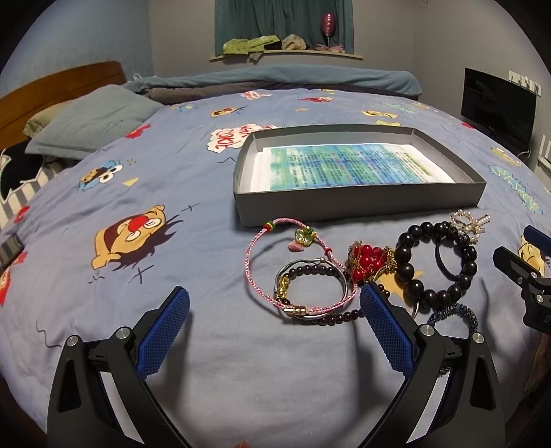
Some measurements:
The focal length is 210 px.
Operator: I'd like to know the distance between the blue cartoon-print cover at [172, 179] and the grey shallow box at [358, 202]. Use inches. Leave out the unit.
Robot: 9.8
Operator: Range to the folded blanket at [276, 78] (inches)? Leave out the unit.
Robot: 37.1
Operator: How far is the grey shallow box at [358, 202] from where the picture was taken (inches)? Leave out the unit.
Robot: 6.7
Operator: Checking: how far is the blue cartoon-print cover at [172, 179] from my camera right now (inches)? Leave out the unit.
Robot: 10.9
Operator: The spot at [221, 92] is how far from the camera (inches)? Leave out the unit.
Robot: 36.5
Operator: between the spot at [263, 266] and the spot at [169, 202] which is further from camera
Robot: spot at [169, 202]
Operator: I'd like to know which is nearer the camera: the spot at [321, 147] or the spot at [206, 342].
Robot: spot at [206, 342]
